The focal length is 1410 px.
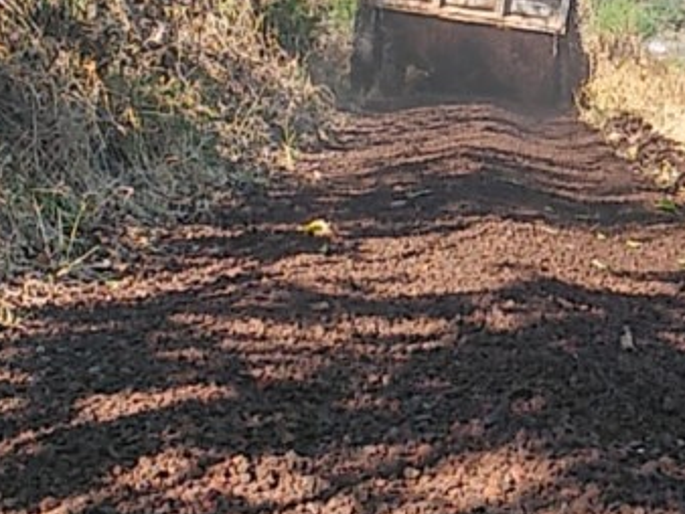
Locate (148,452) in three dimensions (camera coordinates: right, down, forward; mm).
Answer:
(-459, 465, 3499)

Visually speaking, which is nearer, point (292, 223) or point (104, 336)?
point (104, 336)

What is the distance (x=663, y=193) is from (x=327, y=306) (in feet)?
14.1

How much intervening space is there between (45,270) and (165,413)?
1940mm

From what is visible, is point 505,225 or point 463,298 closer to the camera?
point 463,298

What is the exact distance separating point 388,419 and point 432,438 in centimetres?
18

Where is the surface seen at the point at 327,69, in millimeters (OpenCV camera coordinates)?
(-158, -1920, 14396)

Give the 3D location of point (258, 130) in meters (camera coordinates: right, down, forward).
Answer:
(-0.57, -0.86, 9.62)

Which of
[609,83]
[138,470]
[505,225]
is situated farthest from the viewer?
[609,83]

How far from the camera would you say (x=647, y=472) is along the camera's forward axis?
3451 millimetres

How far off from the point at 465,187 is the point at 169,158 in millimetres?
1640

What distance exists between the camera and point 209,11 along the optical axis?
10.5 meters

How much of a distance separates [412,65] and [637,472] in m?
13.0

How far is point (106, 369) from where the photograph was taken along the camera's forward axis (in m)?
4.21

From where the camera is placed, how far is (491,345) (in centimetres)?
446

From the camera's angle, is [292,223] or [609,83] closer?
[292,223]

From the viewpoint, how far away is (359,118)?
1298cm

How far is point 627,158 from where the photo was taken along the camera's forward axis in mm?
10757

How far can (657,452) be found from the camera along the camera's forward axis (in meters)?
3.63

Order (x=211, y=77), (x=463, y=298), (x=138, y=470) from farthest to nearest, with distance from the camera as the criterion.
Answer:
(x=211, y=77)
(x=463, y=298)
(x=138, y=470)

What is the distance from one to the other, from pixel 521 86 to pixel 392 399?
12.7 meters

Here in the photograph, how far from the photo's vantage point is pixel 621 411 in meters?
3.91

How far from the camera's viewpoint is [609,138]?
40.1 feet
